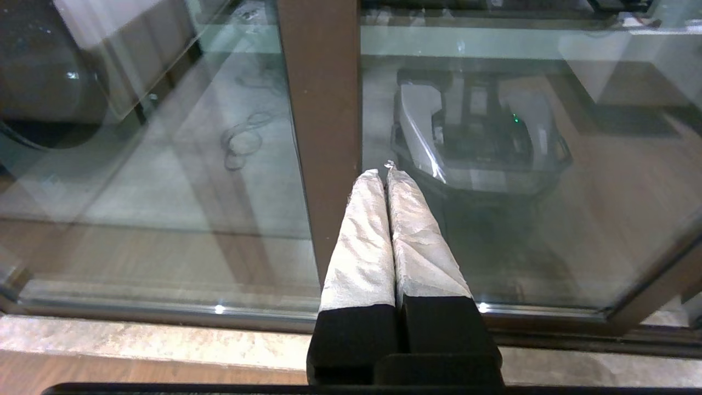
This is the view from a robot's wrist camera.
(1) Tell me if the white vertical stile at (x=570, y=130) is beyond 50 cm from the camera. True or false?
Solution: I don't see the white vertical stile anywhere in the frame.
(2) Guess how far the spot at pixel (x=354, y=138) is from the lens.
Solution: About 26 cm.
